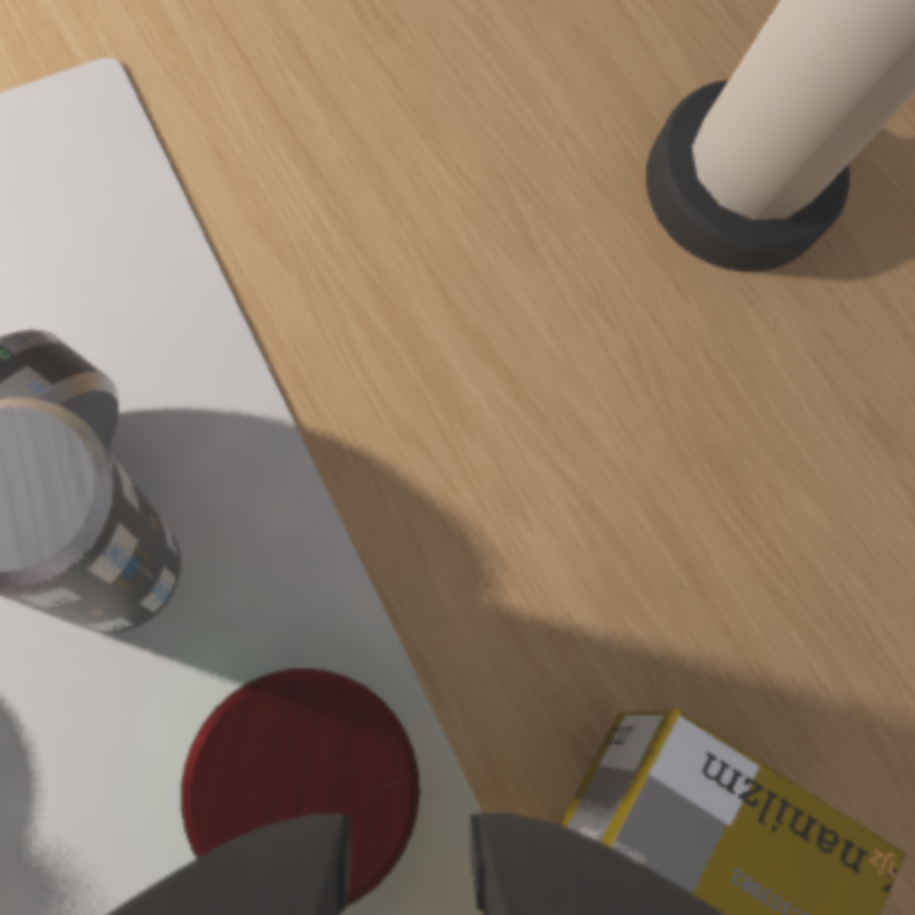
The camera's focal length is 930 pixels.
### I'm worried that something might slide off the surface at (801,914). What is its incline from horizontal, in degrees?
0

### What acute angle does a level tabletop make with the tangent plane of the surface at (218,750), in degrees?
0

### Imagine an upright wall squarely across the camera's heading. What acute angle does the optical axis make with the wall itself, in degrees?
18

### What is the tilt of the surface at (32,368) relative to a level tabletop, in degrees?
36

